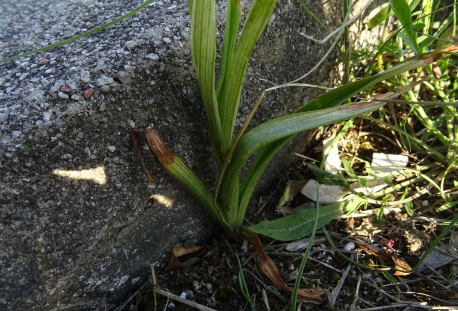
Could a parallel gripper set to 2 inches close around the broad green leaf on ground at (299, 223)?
yes
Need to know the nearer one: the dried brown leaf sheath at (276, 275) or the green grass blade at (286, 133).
the green grass blade
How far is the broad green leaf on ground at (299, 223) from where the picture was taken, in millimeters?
388 millimeters
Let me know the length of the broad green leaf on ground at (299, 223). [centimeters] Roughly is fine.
9 centimeters
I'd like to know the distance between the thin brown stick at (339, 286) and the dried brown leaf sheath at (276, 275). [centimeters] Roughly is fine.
5 centimeters
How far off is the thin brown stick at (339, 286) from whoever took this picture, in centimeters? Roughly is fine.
37 centimeters
